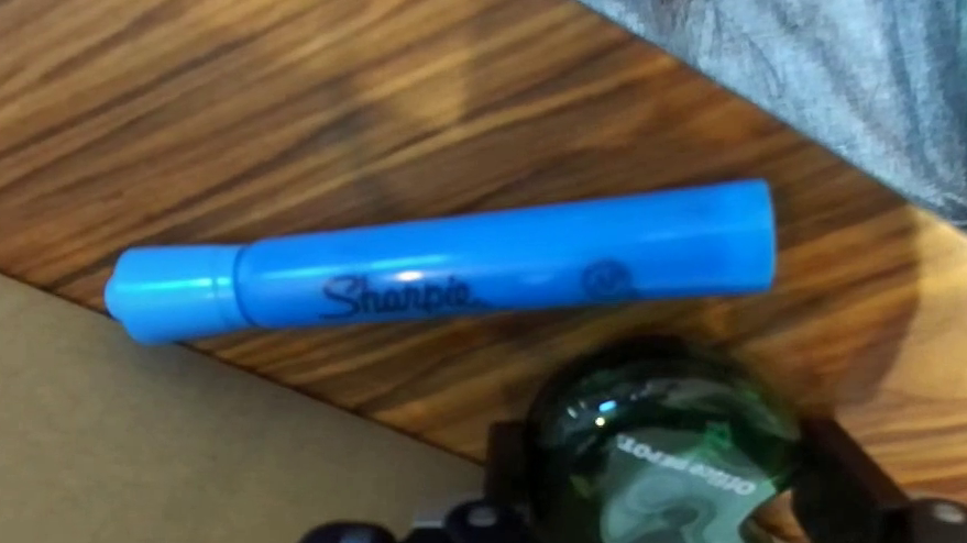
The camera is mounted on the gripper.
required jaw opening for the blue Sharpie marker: 17 mm
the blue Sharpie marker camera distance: 135 mm
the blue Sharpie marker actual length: 119 mm
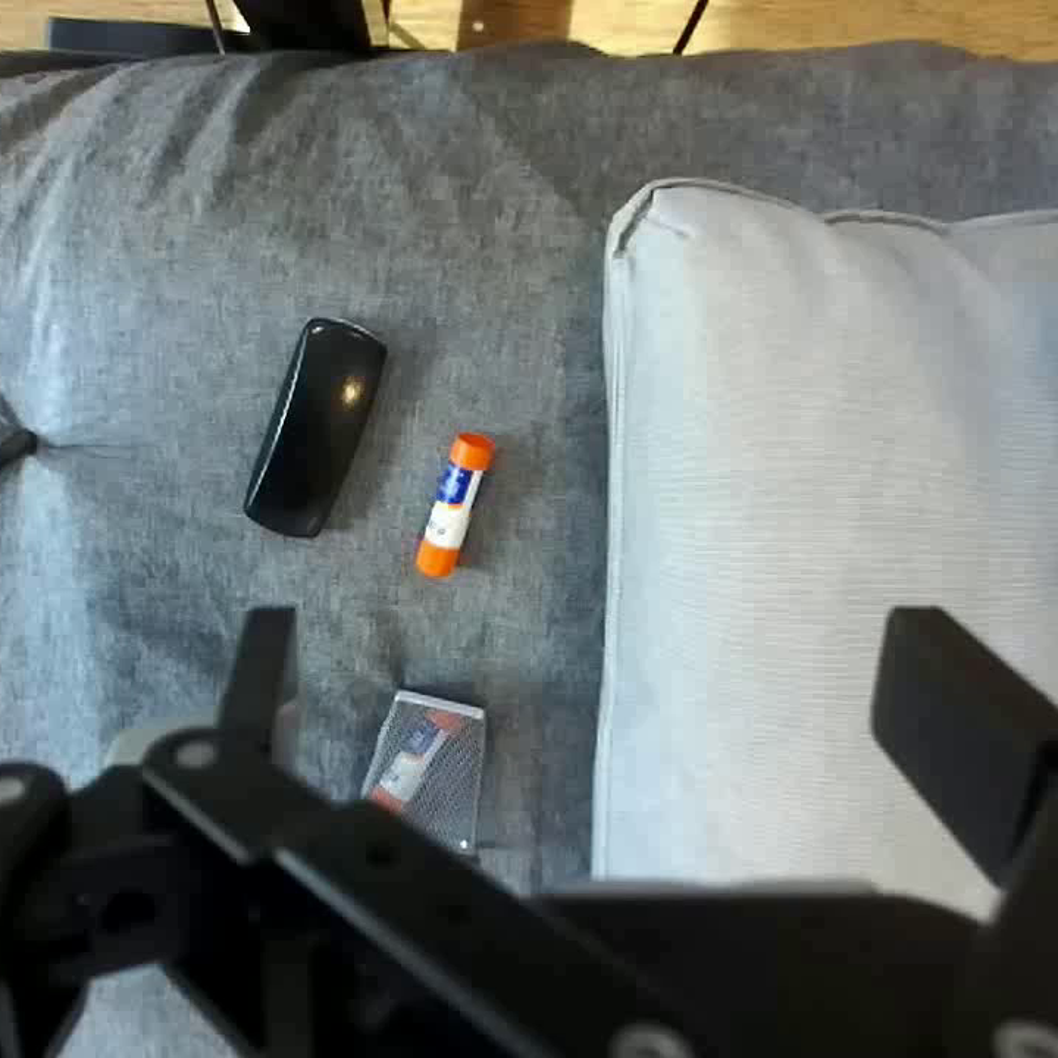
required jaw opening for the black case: 65 mm
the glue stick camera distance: 752 mm
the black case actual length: 159 mm
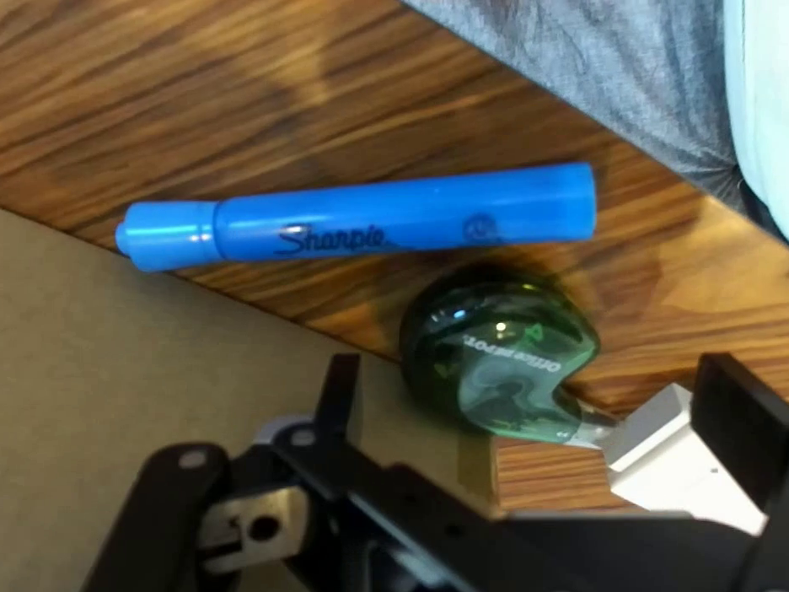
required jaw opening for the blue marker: 17 mm
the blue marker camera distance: 148 mm
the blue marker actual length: 120 mm
